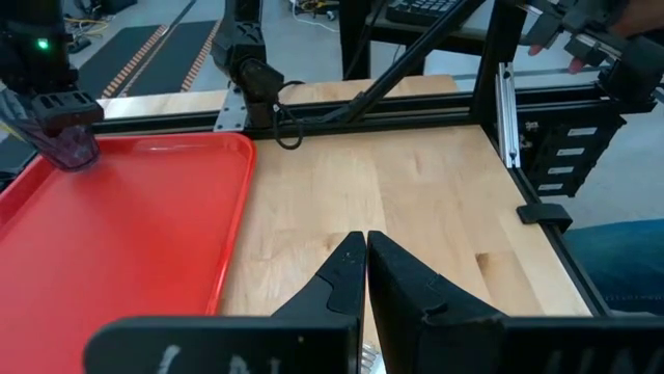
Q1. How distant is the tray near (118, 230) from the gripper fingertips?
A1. I'd put it at 448 millimeters.

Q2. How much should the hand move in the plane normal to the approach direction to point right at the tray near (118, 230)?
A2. Move 298 millimeters to the left and 145 millimeters down.

